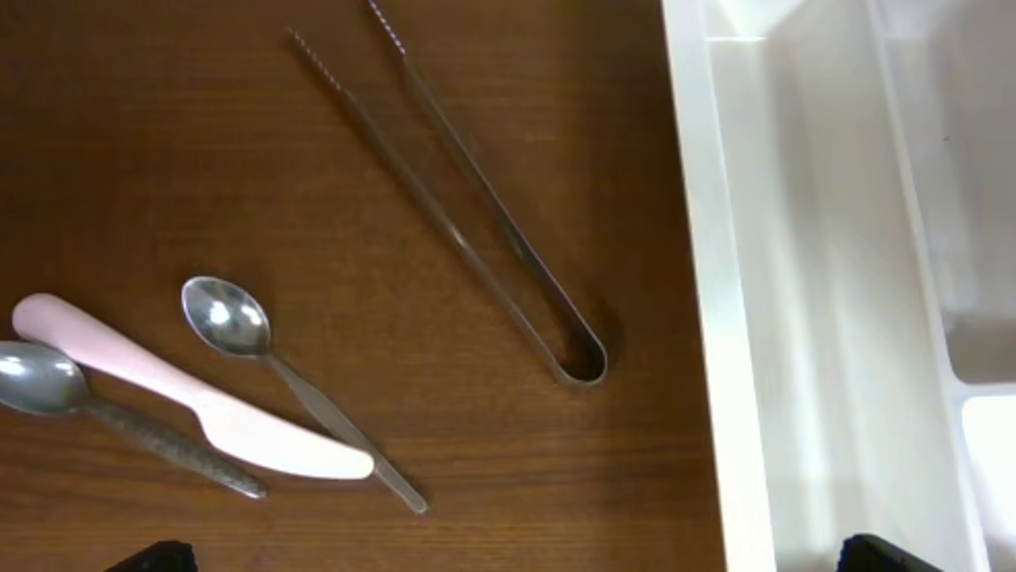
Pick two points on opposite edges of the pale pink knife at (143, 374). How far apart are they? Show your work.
Actual size ≈ 16.7 cm
Edge pixels: (16, 311), (348, 478)
Size in pixels = √((348 − 16)² + (478 − 311)²) = 372 px
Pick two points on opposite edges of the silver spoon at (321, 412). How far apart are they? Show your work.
Actual size ≈ 13.9 cm
Edge pixels: (190, 281), (422, 513)
Size in pixels = √((422 − 190)² + (513 − 281)²) = 328 px
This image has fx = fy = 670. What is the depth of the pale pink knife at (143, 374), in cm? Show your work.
Depth = focal length × actual size / size in pixels = 670 × 16.7 / 372 = 30.1 cm
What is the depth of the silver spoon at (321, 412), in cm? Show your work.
Depth = focal length × actual size / size in pixels = 670 × 13.9 / 328 = 28.4 cm
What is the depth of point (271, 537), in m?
0.280
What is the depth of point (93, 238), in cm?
30.8
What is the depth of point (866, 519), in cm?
28.8
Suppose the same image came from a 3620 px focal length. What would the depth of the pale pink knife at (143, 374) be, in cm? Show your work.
Depth = focal length × actual size / size in pixels = 3620 × 16.7 / 372 = 162.5 cm
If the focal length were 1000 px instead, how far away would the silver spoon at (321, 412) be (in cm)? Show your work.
Depth = focal length × actual size / size in pixels = 1000 × 13.9 / 328 = 42.4 cm
